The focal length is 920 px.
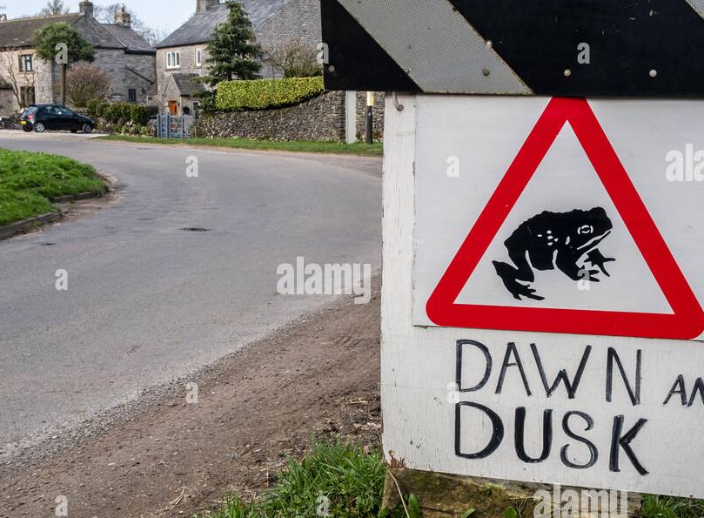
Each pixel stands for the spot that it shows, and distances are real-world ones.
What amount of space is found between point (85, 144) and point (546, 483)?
38.5m

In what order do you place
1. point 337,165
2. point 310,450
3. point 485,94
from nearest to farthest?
point 485,94 → point 310,450 → point 337,165

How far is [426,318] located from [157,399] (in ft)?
10.3

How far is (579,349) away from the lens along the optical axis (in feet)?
9.31

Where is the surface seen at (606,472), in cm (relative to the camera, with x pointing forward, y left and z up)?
(288, -80, -67)

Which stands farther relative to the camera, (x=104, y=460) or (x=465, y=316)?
(x=104, y=460)

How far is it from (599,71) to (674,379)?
3.11 feet

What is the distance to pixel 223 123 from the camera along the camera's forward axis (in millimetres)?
44845

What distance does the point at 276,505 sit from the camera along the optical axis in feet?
11.8

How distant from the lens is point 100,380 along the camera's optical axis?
240 inches

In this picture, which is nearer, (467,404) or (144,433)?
(467,404)

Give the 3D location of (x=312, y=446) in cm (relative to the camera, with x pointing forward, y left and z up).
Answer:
(440, 19, -91)

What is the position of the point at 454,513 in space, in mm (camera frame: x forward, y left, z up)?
(3068, -348, -859)

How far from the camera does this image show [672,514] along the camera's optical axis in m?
3.33

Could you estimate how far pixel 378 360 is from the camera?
6.23 metres

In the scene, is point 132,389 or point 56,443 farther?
point 132,389

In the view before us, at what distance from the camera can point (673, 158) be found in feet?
9.02

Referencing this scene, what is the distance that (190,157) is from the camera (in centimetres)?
3005

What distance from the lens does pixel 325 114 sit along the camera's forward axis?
128ft

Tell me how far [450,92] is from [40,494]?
2.73 metres

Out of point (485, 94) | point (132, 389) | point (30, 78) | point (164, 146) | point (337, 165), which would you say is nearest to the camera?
point (485, 94)

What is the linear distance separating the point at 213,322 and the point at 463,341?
5102 mm

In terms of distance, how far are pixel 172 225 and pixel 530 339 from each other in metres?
12.2
